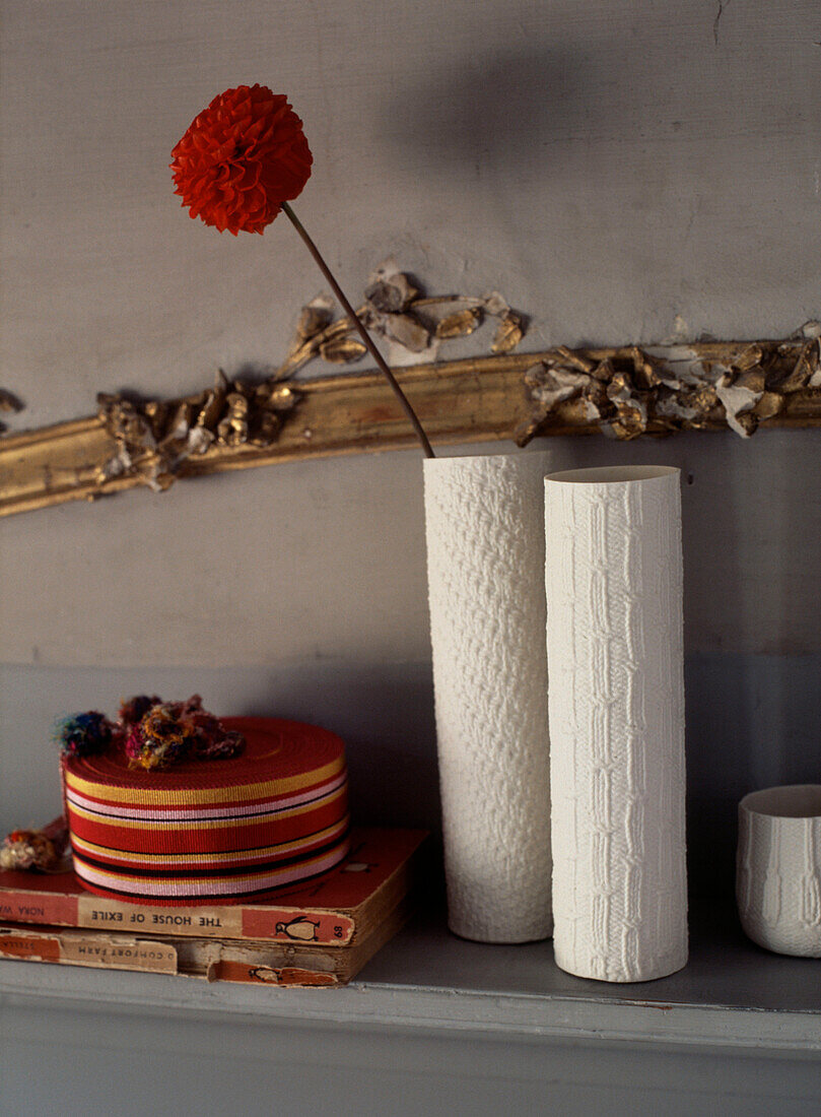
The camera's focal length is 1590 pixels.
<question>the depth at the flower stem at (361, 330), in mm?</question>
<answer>753 millimetres.</answer>
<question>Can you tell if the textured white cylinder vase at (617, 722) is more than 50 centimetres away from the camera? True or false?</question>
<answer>True.</answer>
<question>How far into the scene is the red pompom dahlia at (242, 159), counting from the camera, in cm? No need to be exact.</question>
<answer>71 centimetres.</answer>
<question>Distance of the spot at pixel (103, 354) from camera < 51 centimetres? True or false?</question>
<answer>False.</answer>
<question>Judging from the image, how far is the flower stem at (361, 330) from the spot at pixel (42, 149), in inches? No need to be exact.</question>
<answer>9 inches.</answer>
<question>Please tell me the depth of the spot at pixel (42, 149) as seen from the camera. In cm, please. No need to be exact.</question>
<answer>85 centimetres.</answer>
